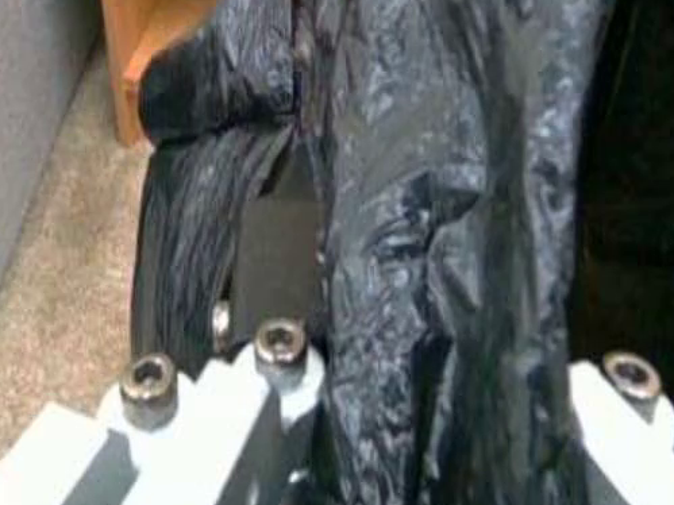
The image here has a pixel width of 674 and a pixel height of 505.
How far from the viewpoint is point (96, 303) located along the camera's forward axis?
574 millimetres

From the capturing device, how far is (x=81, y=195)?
2.101 ft

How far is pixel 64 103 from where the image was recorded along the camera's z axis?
2.244ft

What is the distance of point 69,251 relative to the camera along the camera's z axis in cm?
60.0

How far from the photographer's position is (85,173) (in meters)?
0.657
